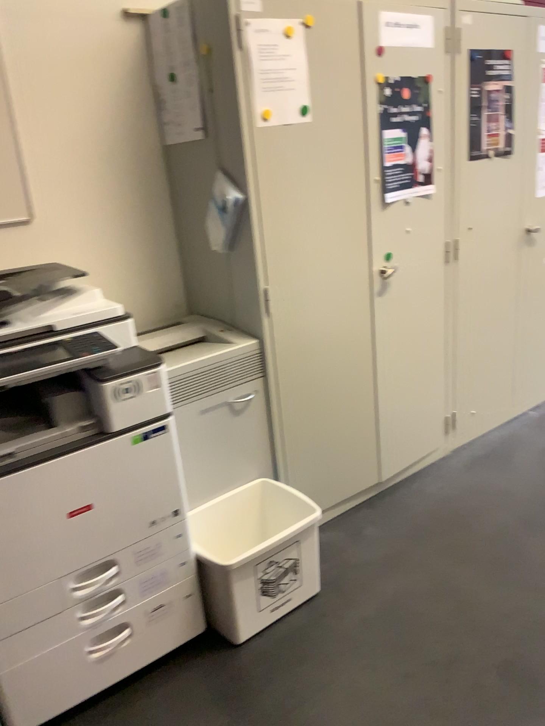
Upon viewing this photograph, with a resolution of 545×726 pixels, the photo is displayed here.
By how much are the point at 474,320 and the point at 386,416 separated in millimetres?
705

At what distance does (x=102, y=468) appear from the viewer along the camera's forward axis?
154 cm

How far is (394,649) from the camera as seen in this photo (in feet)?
5.79

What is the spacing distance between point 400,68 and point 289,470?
1514 millimetres

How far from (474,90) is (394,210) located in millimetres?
673

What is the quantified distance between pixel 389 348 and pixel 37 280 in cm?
134

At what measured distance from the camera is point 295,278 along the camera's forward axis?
2072mm

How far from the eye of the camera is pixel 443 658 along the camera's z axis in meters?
1.72

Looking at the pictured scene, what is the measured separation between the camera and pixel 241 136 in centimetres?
186

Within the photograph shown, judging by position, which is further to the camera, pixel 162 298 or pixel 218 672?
pixel 162 298

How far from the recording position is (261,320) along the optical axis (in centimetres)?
204

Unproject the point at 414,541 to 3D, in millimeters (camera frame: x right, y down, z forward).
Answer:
(529, 691, 2230)

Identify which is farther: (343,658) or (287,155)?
(287,155)

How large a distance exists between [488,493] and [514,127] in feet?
5.18

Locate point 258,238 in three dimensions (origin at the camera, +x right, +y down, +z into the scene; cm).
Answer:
(-4, -38, 196)

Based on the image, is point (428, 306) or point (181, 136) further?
point (428, 306)

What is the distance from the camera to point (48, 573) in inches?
59.6

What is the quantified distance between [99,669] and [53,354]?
89 centimetres

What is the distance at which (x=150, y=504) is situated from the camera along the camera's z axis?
1.65 metres

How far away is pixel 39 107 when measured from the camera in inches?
75.8

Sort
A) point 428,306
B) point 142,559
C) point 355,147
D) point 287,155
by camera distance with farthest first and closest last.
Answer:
point 428,306, point 355,147, point 287,155, point 142,559

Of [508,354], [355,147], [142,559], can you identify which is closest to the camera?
[142,559]

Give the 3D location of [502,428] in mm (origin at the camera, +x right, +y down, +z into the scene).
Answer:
(1180, 374, 3078)
